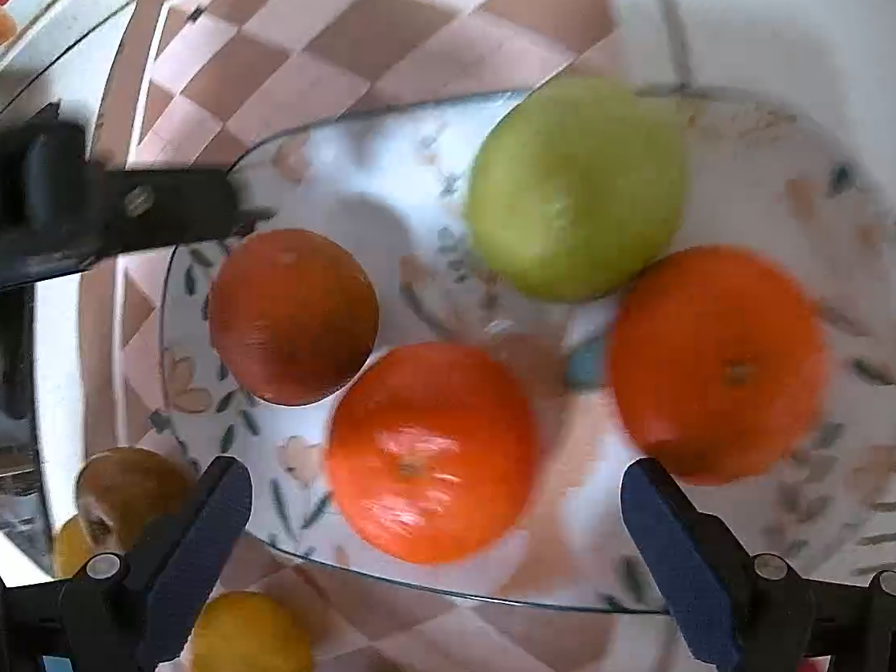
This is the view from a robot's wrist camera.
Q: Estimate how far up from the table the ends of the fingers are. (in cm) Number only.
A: 4.8
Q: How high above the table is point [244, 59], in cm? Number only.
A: 0.0
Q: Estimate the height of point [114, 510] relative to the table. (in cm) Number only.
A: 5.4
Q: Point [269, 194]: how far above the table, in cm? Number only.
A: 1.7
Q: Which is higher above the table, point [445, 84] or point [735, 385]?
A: point [735, 385]
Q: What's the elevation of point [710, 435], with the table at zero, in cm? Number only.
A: 5.6
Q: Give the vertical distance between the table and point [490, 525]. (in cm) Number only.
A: 5.0
